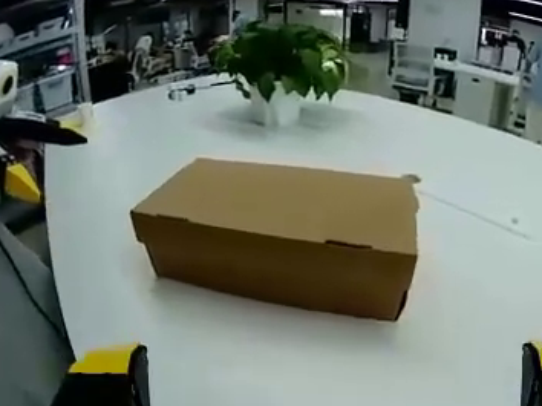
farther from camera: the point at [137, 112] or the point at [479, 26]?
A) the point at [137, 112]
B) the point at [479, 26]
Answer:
B
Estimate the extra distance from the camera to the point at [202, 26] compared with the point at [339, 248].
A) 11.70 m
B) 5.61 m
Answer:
B
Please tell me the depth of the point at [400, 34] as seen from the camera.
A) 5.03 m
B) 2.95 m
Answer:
A
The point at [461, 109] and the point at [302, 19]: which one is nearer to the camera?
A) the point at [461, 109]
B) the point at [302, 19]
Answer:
A
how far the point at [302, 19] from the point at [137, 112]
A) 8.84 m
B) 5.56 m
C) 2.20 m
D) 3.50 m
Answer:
B
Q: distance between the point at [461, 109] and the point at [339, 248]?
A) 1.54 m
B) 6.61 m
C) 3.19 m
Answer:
C
